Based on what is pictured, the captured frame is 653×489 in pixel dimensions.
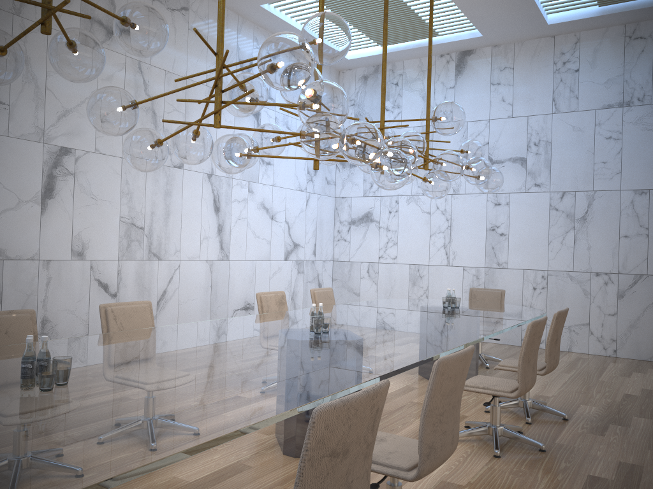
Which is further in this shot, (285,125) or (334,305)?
(285,125)

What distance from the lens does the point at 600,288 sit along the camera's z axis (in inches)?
337

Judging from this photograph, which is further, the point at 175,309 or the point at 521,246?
the point at 521,246

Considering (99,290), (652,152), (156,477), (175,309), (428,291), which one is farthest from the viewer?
(428,291)

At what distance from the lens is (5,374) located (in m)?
2.61

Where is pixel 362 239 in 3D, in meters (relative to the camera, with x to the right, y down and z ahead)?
(0.69, -0.09, 10.77)

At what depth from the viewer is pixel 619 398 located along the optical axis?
19.4ft

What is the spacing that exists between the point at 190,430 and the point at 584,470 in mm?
3117

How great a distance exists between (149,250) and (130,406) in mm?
5375

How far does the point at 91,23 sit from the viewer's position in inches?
256

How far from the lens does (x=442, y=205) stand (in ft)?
32.6

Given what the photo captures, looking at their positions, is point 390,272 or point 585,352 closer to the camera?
point 585,352

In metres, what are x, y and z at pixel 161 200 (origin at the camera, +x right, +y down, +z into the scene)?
(-2.17, -0.57, 7.43)

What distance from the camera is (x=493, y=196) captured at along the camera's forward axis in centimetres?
946

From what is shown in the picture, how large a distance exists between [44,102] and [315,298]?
365 cm

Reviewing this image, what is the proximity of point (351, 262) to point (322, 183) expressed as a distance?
1.60 metres

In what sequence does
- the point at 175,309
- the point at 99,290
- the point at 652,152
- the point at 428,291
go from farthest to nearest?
the point at 428,291 → the point at 652,152 → the point at 175,309 → the point at 99,290

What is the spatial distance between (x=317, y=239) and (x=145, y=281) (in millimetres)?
4068

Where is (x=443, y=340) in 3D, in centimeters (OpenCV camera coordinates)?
(84, 69, 404)

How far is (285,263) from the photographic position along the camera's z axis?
9774mm

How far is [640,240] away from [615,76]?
2509mm

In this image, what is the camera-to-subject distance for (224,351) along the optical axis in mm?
3341

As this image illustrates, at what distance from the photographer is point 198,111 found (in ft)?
26.1
